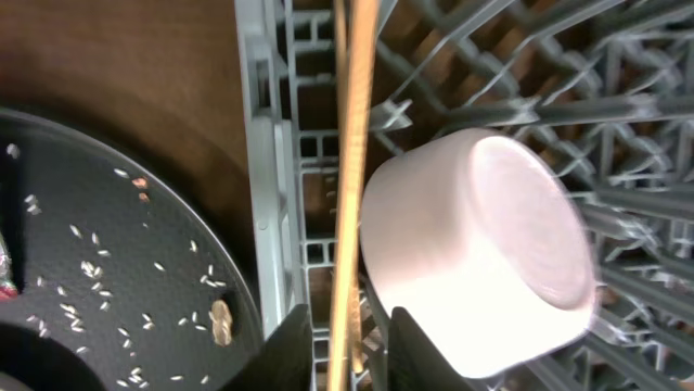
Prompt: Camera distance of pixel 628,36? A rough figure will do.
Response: About 22 cm from the camera.

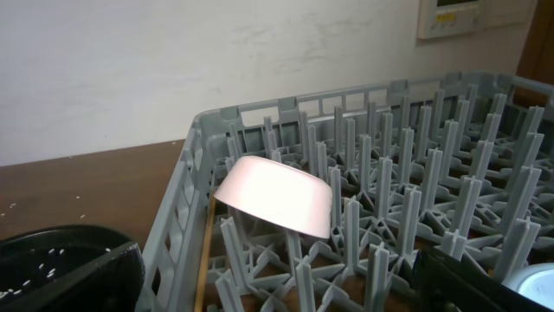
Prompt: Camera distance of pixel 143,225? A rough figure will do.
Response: About 39 cm from the camera.

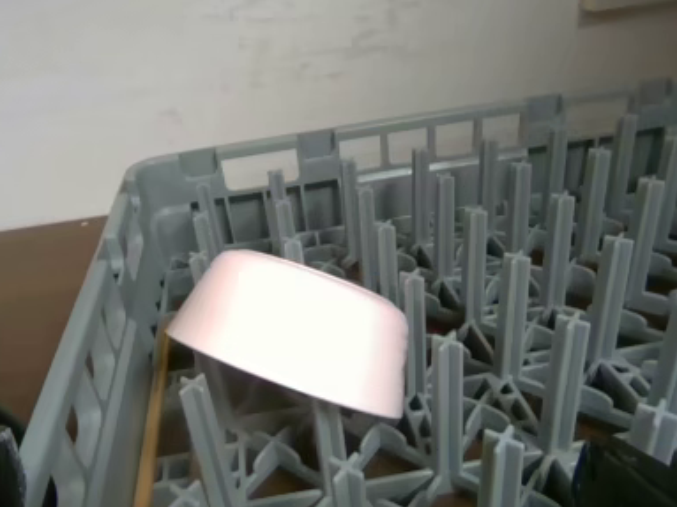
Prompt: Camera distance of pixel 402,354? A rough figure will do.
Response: About 27 cm from the camera.

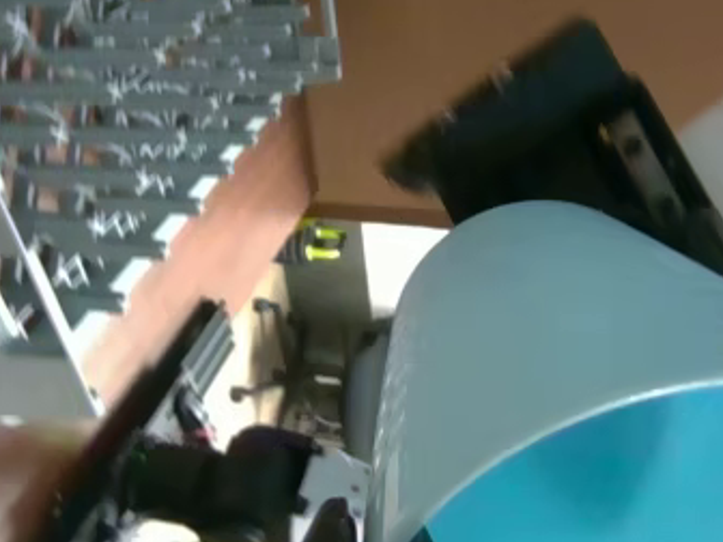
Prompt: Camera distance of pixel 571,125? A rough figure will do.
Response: About 18 cm from the camera.

